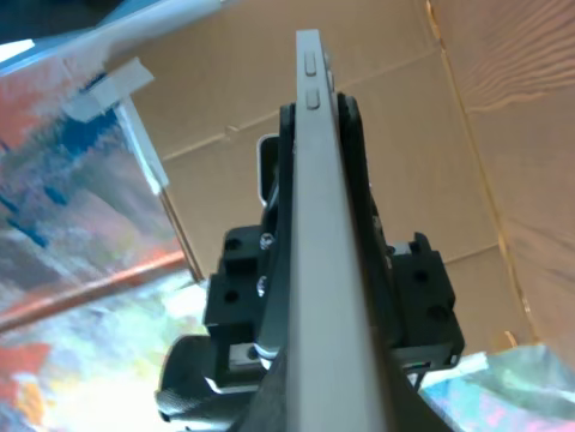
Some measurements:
- Less than 200 centimeters between the lens and pixel (371, 167)? Yes or no?
- Yes.
- Is it pixel (557, 185) or pixel (484, 280) that's closer to the camera?
- Pixel (557, 185).
- How far apart are pixel (109, 315) and pixel (484, 280) in real space, point to point?
- Around 77.9 centimeters.
- Estimate depth: pixel (109, 315).
- Around 86.8 centimeters.
- How far is pixel (133, 165) from where the picture was taken?
- Around 79.2 centimeters.
- Depth to pixel (466, 262), please.
- Around 71.8 centimeters.
